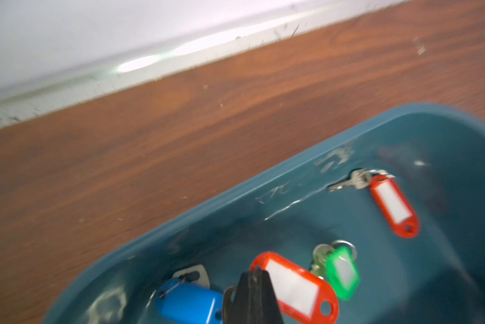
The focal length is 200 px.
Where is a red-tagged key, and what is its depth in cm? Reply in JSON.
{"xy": [391, 201], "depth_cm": 14.8}
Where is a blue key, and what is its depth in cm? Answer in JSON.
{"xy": [187, 304], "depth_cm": 12.3}
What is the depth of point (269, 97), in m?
0.185
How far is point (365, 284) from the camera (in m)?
0.136
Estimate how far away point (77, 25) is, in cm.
15.8
